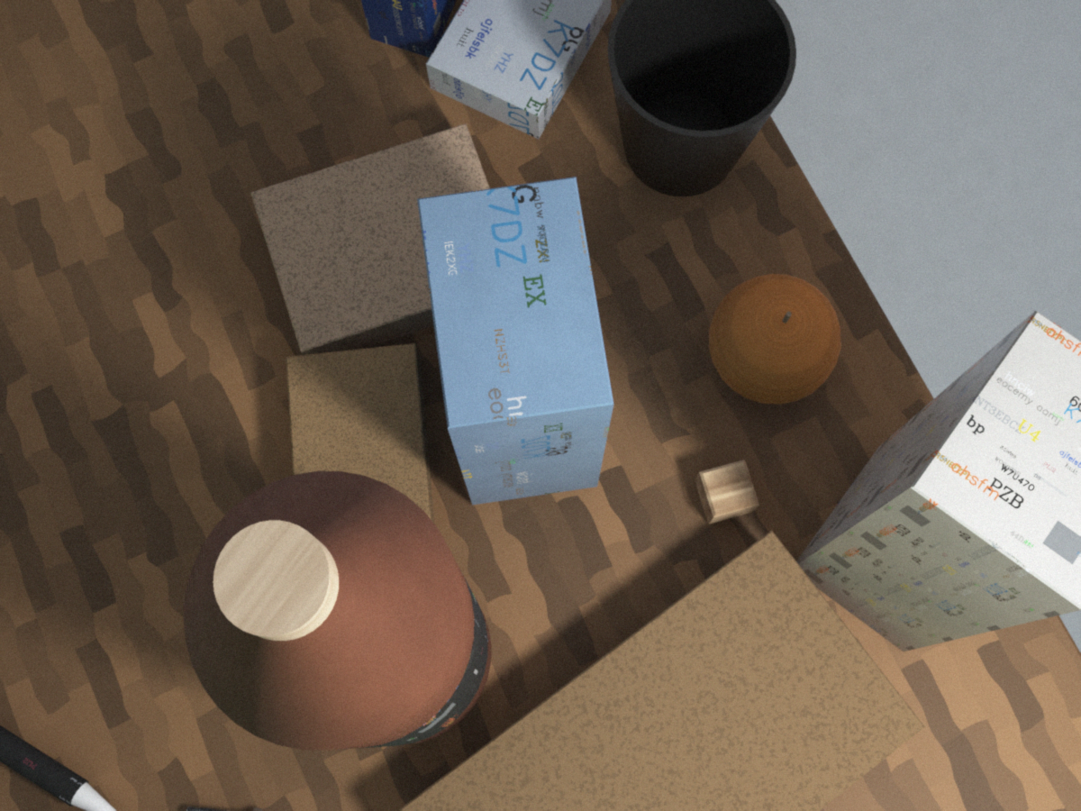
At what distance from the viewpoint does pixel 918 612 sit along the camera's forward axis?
556mm

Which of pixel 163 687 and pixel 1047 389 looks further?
pixel 163 687

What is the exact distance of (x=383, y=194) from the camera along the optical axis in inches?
26.23

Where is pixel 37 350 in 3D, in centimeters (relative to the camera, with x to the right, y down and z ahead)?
(-26.2, -2.8, 67.6)

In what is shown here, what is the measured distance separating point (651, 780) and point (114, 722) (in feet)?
0.85

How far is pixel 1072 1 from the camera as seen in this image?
4.783 ft

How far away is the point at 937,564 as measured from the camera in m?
0.48

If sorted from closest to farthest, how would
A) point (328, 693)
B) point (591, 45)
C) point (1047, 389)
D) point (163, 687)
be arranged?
point (328, 693)
point (1047, 389)
point (163, 687)
point (591, 45)

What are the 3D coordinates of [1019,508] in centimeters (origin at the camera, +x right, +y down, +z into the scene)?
(15.9, 3.4, 43.0)

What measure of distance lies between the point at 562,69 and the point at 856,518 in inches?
11.68

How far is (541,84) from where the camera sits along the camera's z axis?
68.1 cm

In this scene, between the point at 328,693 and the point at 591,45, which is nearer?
the point at 328,693

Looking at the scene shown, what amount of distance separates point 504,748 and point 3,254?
0.37 metres

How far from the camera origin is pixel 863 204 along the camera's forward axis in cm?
139.9

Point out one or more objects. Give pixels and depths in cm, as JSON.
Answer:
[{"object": "box", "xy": [362, 417], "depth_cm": 63.9}]

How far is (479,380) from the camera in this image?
1.622 ft

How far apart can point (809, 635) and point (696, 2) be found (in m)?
0.31

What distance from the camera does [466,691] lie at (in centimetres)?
53.2
